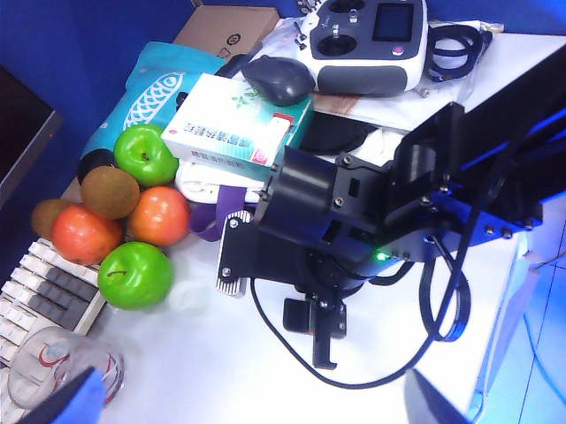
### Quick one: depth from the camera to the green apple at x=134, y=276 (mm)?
It's roughly 455 mm from the lens.

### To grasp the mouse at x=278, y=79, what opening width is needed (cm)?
I'd put it at 5.5 cm.

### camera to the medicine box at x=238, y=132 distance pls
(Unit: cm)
44.7 cm.

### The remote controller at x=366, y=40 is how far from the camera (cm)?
The depth is 47.0 cm.

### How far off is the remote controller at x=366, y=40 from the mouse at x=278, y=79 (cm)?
About 12.0 cm.

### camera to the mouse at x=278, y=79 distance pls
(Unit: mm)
I'd say 439 mm.

